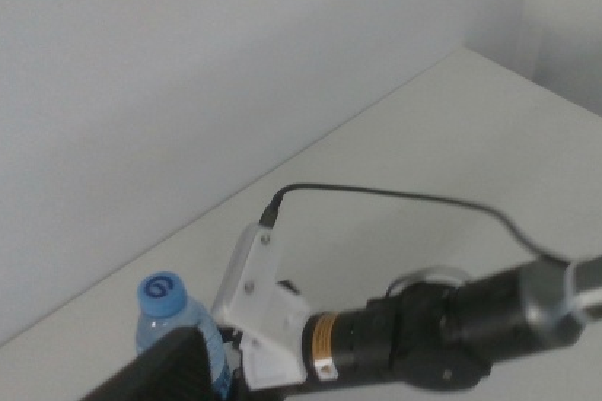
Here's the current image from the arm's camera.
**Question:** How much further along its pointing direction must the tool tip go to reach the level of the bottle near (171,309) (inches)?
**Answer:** 12.8 inches or so.

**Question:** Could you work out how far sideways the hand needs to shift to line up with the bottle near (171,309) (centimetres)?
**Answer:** 16.4 centimetres to the left to line up with the bottle near (171,309).

